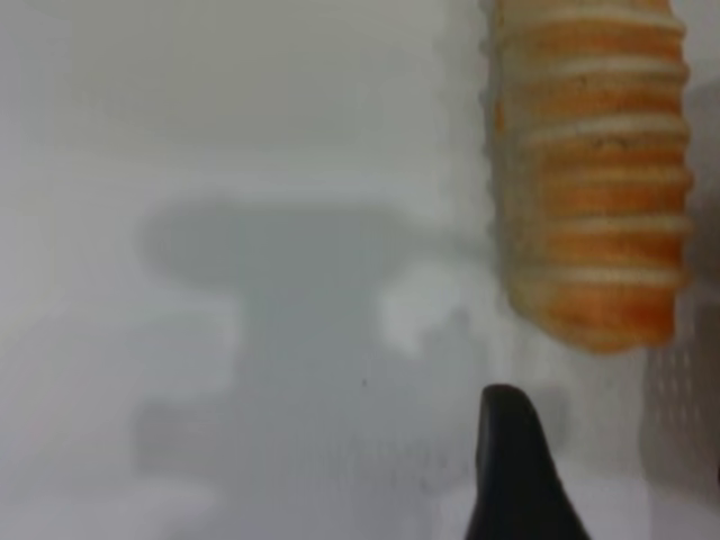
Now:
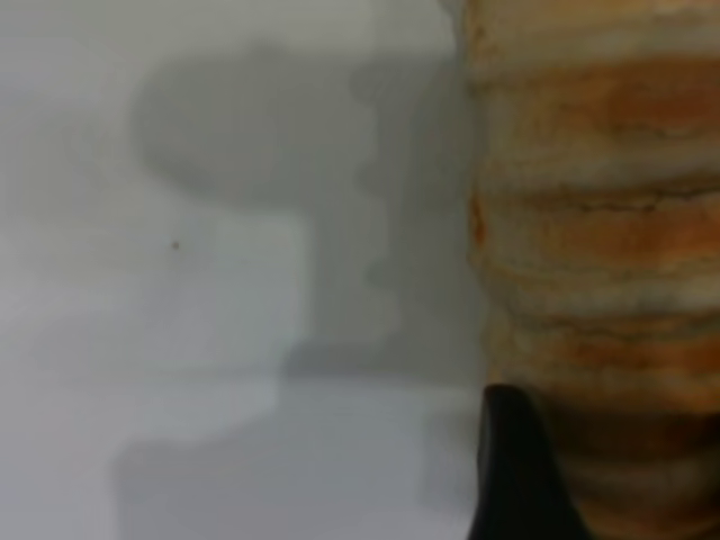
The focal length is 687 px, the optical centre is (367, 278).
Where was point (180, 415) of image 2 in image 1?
[329, 240]
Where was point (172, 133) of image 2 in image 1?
[337, 84]
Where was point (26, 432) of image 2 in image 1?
[245, 240]
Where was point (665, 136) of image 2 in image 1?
[594, 78]
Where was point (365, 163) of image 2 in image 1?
[438, 109]
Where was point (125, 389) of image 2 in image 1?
[300, 222]
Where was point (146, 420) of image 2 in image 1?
[310, 240]
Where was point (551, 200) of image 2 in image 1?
[541, 111]
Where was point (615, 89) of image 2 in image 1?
[571, 57]
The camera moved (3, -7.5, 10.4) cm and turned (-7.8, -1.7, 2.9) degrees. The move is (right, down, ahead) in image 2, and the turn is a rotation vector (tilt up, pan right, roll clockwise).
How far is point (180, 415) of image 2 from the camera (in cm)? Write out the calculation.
Match in image 1: (329, 240)
Lens distortion: small
With the camera's turn undone = (329, 240) rotated by (7.8, 1.7, -2.9) degrees = (345, 147)
Parallax in y = 147 - 415 = -268 px
Pixels from centre = 147 - 278 = -131 px
Depth = (focal length * move down - pixels from centre * move ahead) / parallax = (687 * (-7.5) - (-131) * 10.4) / (-268) = (-5152.5 - (-1362.4)) / (-268) = -3790.1 / (-268) = 14.1 cm
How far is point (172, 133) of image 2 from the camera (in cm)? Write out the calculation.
Match in image 1: (337, 84)
Lens distortion: small
With the camera's turn undone = (337, 84) rotated by (7.8, 1.7, -2.9) degrees = (344, -20)
Parallax in x = 344 - 172 = 172 px
Pixels from centre = 344 - 367 = -23 px
Depth = (focal length * move right - pixels from centre * move ahead) / parallax = (687 * 3 - (-23) * 10.4) / 172 = (2061 - (-239.2)) / 172 = 2300.2 / 172 = 13.4 cm
